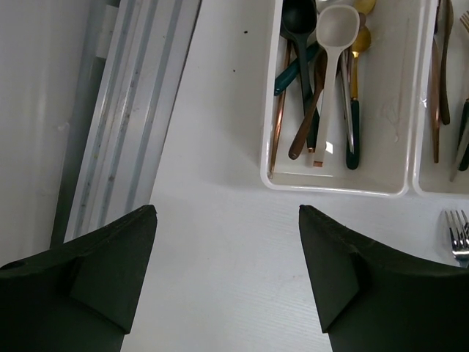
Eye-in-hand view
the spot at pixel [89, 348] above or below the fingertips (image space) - below
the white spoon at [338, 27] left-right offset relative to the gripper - right: 4.7 inches
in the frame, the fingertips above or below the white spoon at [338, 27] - below
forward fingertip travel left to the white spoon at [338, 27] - 9.8 inches
